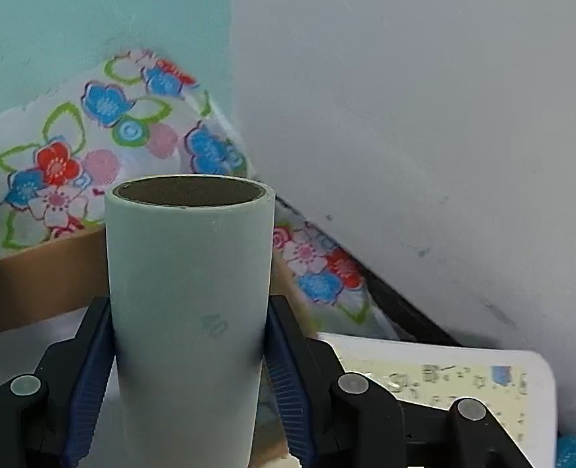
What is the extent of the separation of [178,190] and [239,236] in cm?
3.6

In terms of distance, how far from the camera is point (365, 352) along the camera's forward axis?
389mm

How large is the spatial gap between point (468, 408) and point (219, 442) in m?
0.07

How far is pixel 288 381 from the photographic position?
0.09m

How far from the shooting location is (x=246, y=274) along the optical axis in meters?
0.10

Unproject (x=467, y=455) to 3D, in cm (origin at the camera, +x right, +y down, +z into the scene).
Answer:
(3.9, 4.4, 6.6)

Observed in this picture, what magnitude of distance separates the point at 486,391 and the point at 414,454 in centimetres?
37.5

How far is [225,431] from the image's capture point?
4.36 inches

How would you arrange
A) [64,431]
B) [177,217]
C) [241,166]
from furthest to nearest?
[241,166] > [177,217] > [64,431]

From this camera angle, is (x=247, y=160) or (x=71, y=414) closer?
(x=71, y=414)

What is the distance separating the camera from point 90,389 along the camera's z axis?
0.08m

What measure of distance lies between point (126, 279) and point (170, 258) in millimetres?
14

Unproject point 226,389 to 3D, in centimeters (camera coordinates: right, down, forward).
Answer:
(-1.5, 4.3, 10.5)

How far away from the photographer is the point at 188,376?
9.9cm

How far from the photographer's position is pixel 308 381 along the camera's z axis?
0.288 ft

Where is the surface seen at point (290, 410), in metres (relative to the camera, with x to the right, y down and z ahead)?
(0.002, 0.042, 0.090)

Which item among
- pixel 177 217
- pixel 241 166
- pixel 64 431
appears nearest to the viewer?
pixel 64 431

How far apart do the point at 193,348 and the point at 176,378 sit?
0.01 m

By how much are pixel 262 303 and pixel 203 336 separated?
20 mm

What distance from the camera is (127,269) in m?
0.10

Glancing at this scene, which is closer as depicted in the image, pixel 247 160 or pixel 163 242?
pixel 163 242

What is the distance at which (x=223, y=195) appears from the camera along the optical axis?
0.12 meters

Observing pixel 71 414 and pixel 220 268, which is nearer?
pixel 71 414
